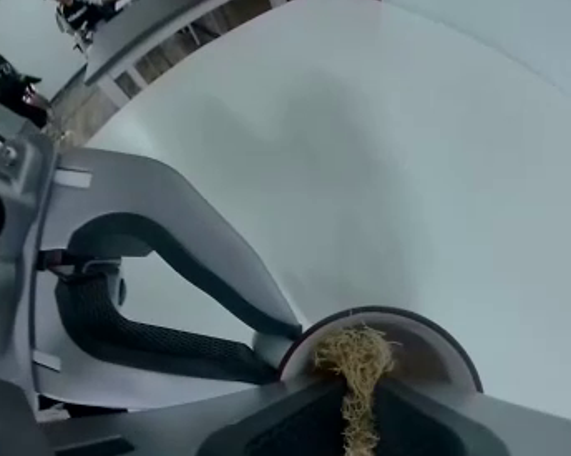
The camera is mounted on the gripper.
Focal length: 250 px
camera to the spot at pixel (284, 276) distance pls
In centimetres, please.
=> 20.8 centimetres.
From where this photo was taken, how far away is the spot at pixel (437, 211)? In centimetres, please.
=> 18.3 centimetres.
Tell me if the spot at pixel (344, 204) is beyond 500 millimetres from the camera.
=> No.
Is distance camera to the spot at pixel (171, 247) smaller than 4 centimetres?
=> No.
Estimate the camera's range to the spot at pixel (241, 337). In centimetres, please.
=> 19.7 centimetres.
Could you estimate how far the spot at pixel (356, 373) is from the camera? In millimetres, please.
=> 89 millimetres.
